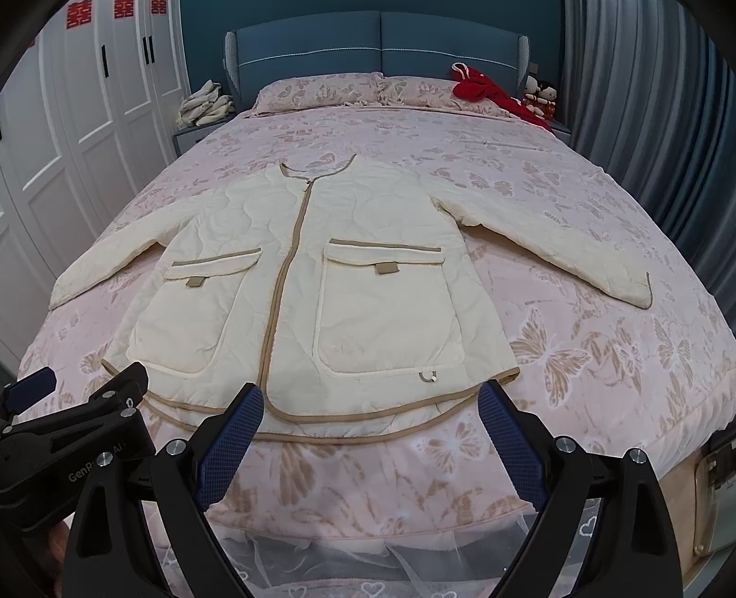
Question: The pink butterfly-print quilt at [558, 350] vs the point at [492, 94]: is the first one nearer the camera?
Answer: Yes.

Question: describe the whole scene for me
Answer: It's a bedroom seen through a wide-angle lens, with a light-colored jacket spread on a pink bed that has a blue headboard. White wardrobe doors with red decorations are on the left and blue-grey curtains hang on the right. Black grippers reach in from the bottom, and a red fabric item lies by the pillows.

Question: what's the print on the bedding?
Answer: tan and white butterflies

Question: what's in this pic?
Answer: A cream jacket with tan trim is laid out flat on a bed, with black gripper jaws with blue pads in the foreground.

